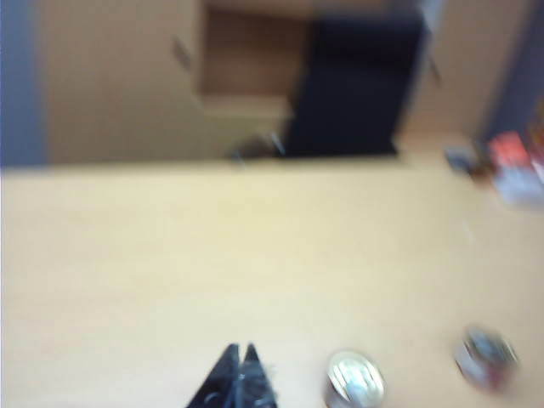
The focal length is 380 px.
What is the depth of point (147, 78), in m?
1.551
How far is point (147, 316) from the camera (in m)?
0.487
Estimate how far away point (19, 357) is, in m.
0.413
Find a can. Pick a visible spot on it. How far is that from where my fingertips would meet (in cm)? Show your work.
Where the fingertips would meet: pixel (241, 359), depth ≈ 9.5 cm
Can: pixel (486, 359), depth ≈ 43.6 cm
Ahead = object depth - fingertip depth = 43.6 - 9.5 = 34.1 cm
Right of the fingertips ≈ 24.2 cm
Down from the fingertips ≈ 13.5 cm
Total distance = √(ahead² + right² + down²) = √(34.1² + 24.2² + 13.5²) = 43.9 cm
